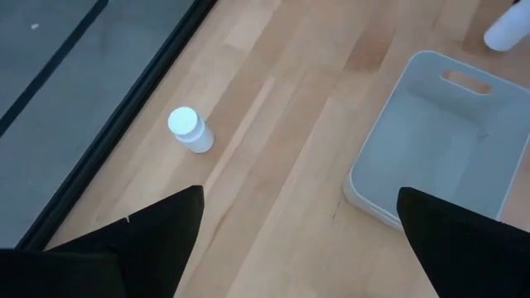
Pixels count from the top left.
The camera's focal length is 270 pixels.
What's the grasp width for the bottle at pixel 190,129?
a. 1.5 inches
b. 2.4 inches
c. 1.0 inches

a. 1.5 inches

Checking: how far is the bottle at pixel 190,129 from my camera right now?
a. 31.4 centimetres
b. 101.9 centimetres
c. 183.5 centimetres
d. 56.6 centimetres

a. 31.4 centimetres

